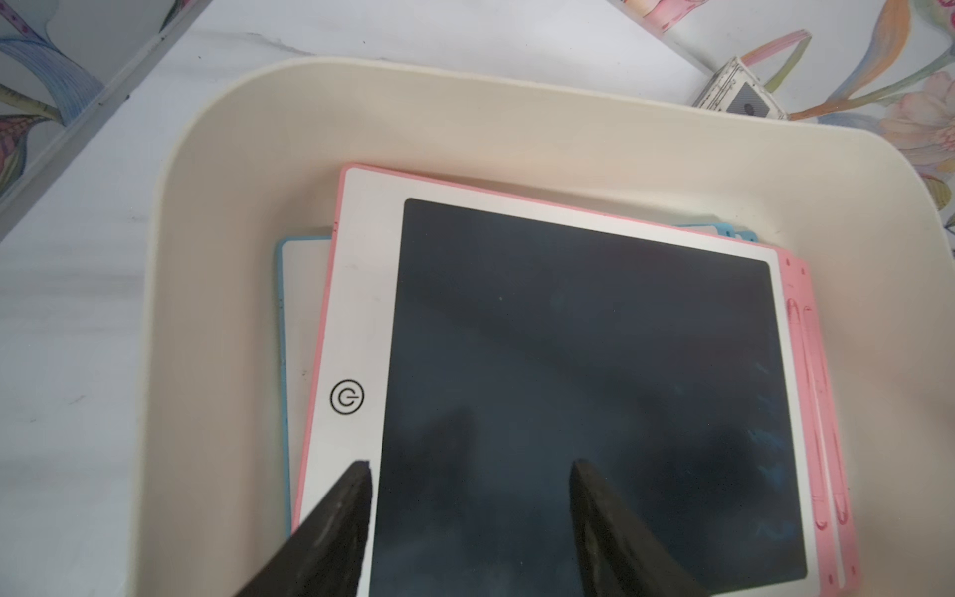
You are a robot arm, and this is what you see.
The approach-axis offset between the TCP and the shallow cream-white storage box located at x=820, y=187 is 15.1 centimeters.
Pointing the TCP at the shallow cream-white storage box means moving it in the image up.
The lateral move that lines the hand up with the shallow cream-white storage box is 21.8 centimeters right.
